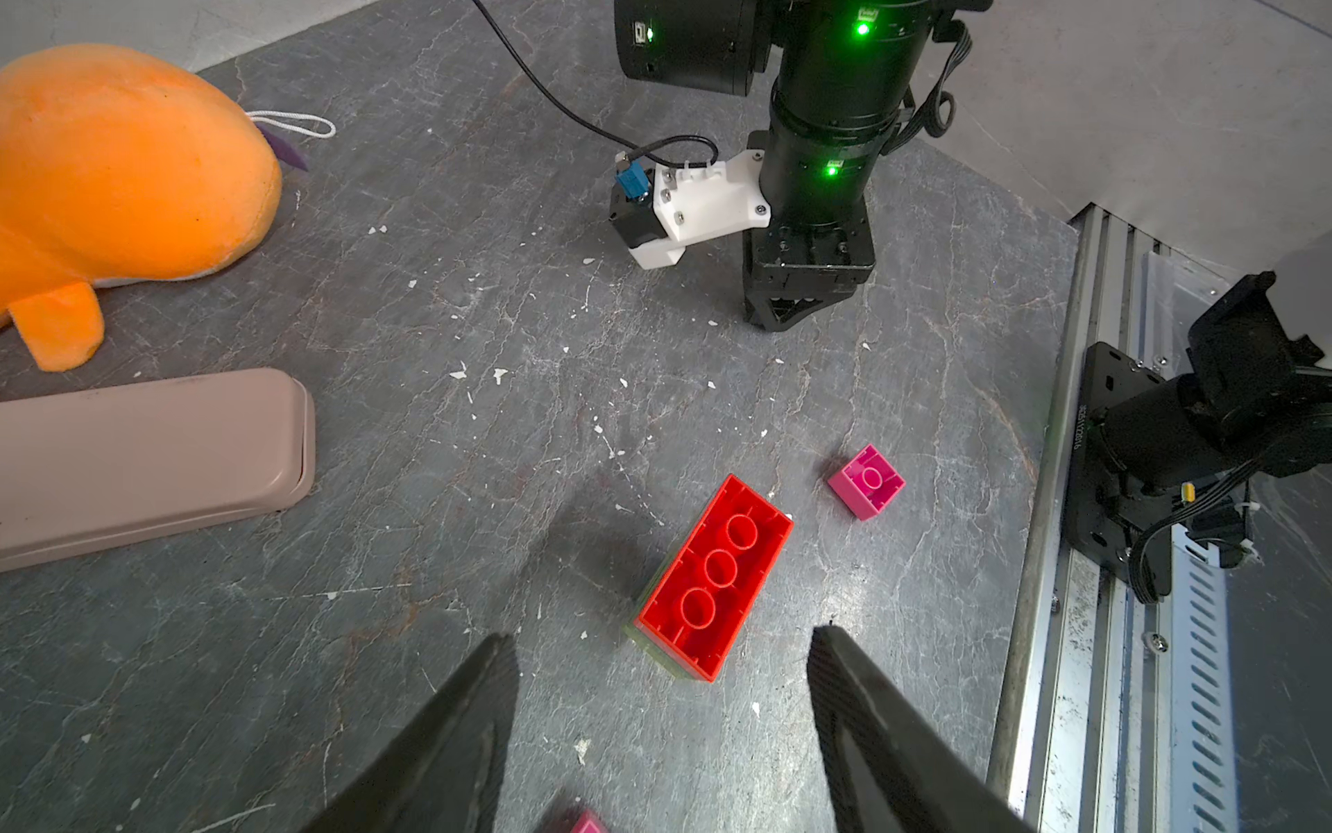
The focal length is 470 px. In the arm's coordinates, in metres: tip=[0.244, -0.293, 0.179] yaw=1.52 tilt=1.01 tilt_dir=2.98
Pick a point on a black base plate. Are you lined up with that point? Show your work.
Black base plate: pixel (1107, 507)
Where the gripper would land if it went straight down: (608, 680)
Error right in the image ~ 0.344 m
Error up in the image ~ 0.099 m
Image right, in the arm's axes = (cos(yaw), sin(yaw)) = (cos(1.52), sin(1.52)) = (0.051, 0.999)
Image up, in the arm's axes = (-sin(yaw), cos(yaw)) = (-0.999, 0.051)
Move = error right * image right + error up * image up = 0.344 * (0.051, 0.999) + 0.099 * (-0.999, 0.051) = (-0.081, 0.349) m
Target = tip + move = (0.244, -0.293) + (-0.081, 0.349) = (0.163, 0.056) m
Length of the move = sqrt((-0.081)**2 + 0.349**2) = 0.358 m
Lined up (within 0.02 m)? 0.358 >= 0.02, so no
